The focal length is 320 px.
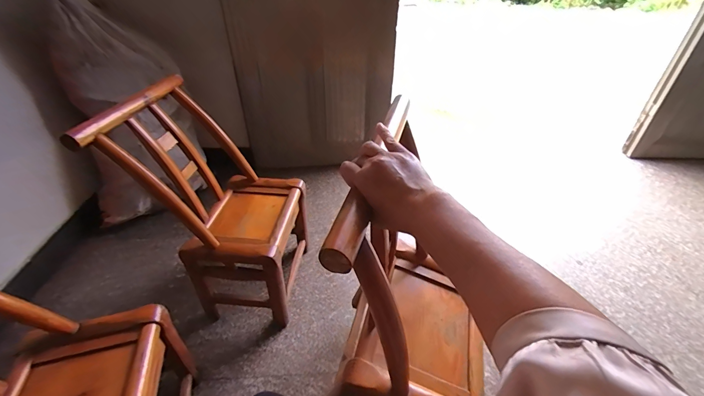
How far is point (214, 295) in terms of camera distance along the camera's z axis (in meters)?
1.041

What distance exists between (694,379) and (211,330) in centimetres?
148.7

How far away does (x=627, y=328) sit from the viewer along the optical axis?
1079 millimetres

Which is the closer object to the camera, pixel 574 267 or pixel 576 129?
pixel 574 267

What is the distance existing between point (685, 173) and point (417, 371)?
2200 mm

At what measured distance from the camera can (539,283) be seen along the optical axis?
0.768ft

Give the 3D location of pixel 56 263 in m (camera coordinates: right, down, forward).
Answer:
(-1.140, 0.253, 1.265)

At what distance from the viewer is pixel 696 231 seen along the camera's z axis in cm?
144.7

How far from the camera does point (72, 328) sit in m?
0.714

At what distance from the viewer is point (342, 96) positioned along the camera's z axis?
1827mm

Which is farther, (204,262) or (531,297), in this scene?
(204,262)

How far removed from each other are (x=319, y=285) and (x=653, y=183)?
1.886 meters

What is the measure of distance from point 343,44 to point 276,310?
49.99 inches

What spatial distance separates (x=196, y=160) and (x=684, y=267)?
1.871m

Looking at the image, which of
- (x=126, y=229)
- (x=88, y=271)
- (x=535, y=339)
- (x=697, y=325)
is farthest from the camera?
(x=126, y=229)

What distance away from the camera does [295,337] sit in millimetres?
1050

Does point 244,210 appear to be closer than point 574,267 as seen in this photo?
Yes

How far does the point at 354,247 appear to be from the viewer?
0.342 meters

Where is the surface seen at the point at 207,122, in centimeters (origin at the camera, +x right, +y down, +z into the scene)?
(-48.7, -25.4, 109.6)

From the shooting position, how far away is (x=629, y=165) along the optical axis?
1.884 meters

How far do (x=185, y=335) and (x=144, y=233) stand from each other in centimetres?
58.7

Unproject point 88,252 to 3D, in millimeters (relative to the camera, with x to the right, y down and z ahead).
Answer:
(-1070, 220, 1331)

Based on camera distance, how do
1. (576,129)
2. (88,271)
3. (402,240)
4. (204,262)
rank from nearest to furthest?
1. (402,240)
2. (204,262)
3. (88,271)
4. (576,129)
